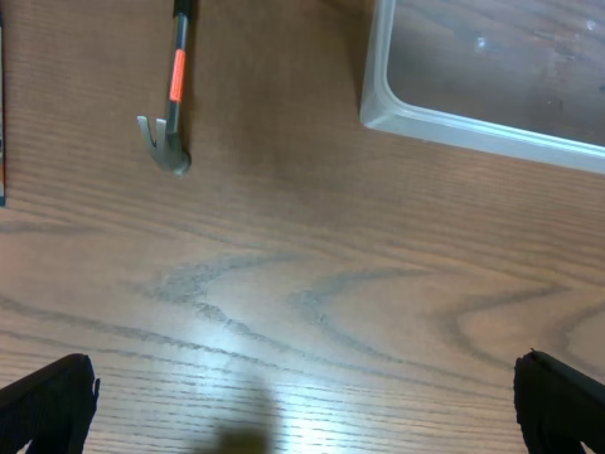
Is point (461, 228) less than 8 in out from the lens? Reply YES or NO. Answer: NO
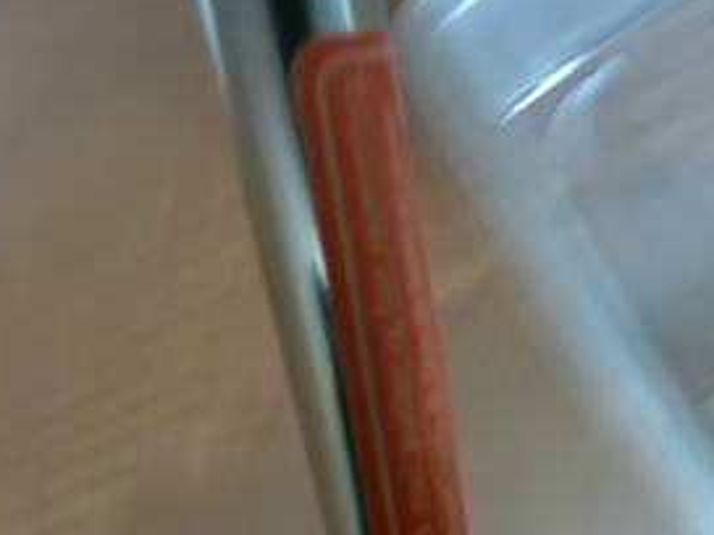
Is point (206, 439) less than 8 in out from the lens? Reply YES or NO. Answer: NO
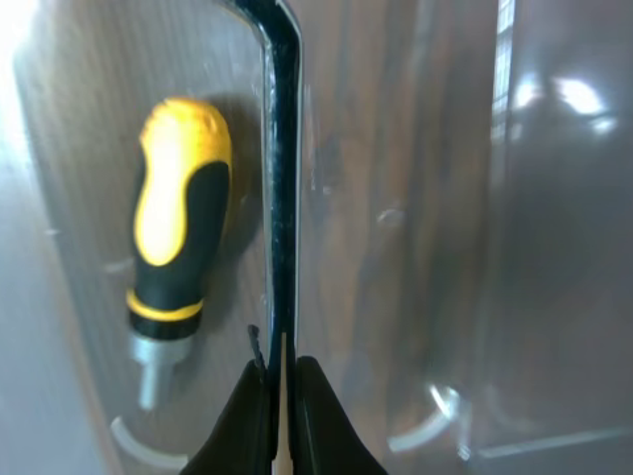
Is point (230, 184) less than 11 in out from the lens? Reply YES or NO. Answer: YES
